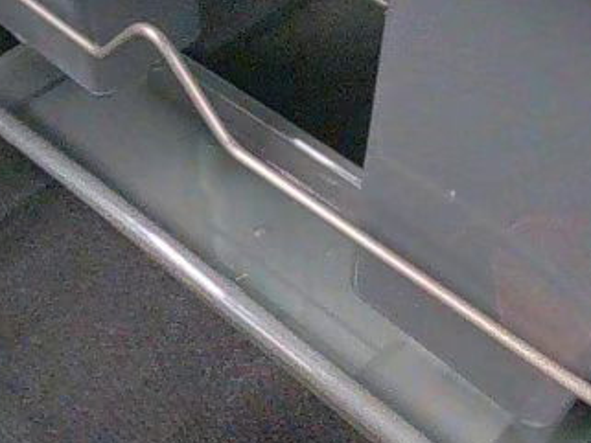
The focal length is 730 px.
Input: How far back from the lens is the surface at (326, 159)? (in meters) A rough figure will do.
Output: It's roughly 0.23 m from the lens.
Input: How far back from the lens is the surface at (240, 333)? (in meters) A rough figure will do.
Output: It's roughly 0.21 m from the lens.
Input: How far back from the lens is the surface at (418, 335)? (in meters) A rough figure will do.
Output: It's roughly 0.17 m from the lens.
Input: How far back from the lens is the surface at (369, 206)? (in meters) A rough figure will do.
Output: It's roughly 0.15 m from the lens.
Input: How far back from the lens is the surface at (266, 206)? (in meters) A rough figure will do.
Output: It's roughly 0.22 m from the lens.
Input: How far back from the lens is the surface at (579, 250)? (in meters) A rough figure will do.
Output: It's roughly 0.12 m from the lens.
